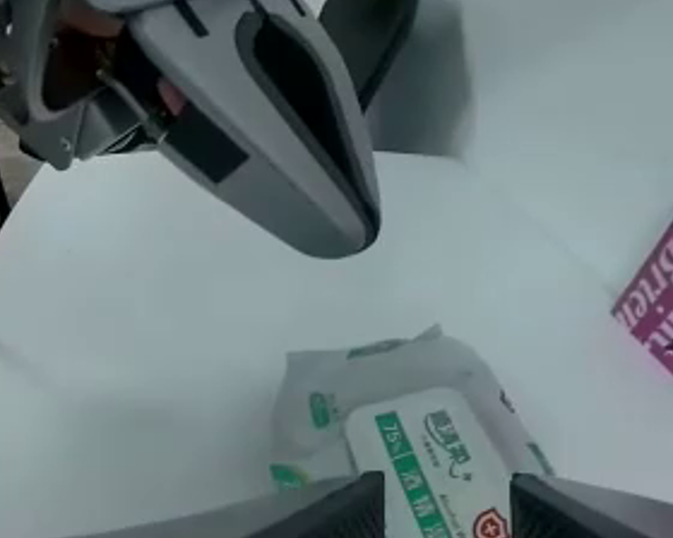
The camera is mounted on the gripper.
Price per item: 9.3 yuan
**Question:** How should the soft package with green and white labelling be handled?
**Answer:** It should be grasped gently by its sides, keeping the lid closed and avoiding squeezing the contents.

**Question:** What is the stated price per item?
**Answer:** 9.3 yuan

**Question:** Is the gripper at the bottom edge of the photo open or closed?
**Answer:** It is open.

**Question:** I need to know which is nearer the camera, the spot at [407, 495] or pixel [400, 147]. Tell me briefly.
**Answer:** The spot at [407, 495], it seems.

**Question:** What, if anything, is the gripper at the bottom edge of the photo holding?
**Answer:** The gripper does not appear to be holding anything.

